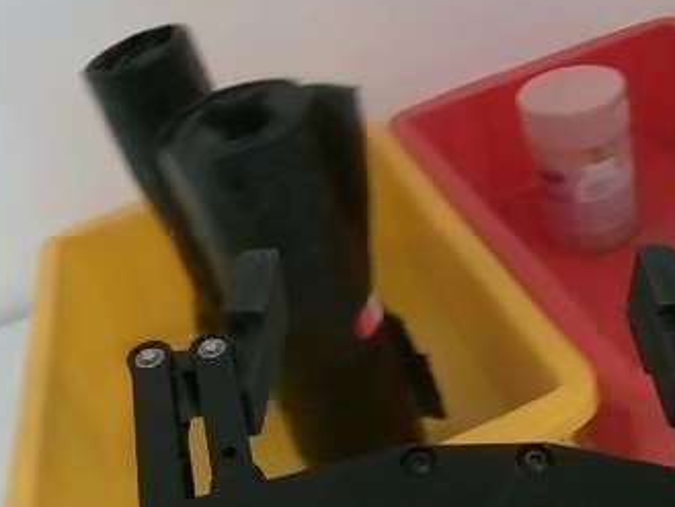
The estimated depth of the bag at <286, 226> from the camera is 22.5 centimeters.
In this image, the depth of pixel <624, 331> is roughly 36.4 centimeters.
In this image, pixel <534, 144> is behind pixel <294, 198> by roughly 17.2 centimeters.
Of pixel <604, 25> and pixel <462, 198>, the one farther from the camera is pixel <604, 25>.
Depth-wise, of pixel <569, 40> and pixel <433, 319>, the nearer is pixel <433, 319>.
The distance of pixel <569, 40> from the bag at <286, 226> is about 33.9 centimeters.
